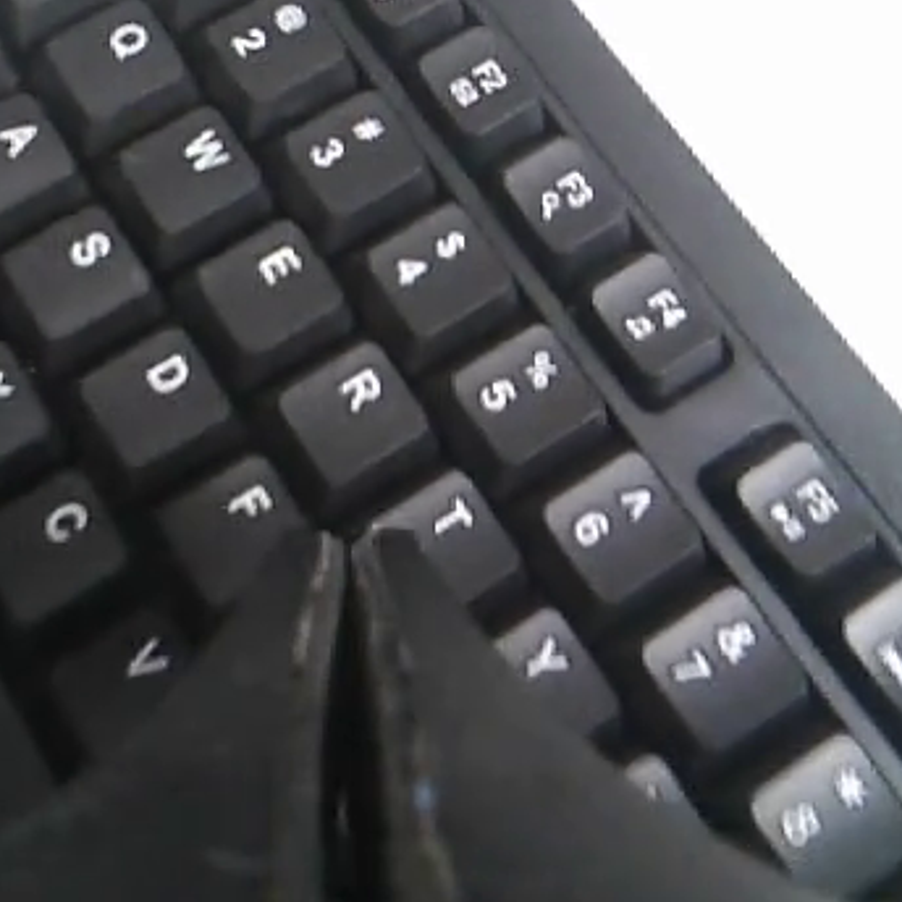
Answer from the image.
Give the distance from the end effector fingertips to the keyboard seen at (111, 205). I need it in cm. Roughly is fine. 7
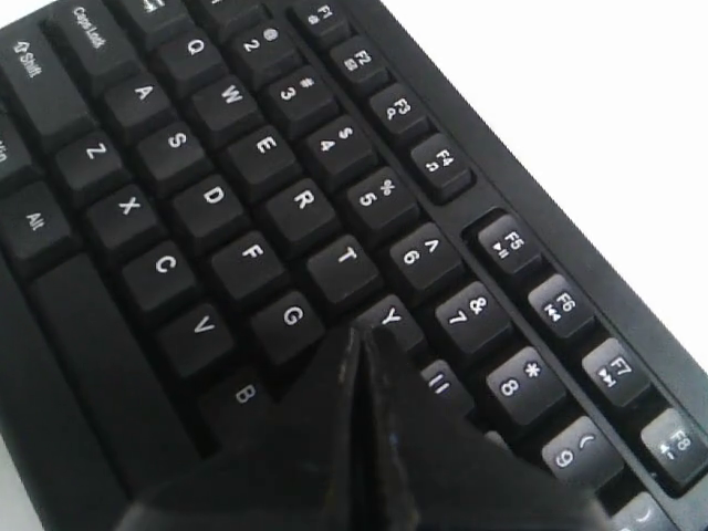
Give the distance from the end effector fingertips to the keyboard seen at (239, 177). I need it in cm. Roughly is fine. 6
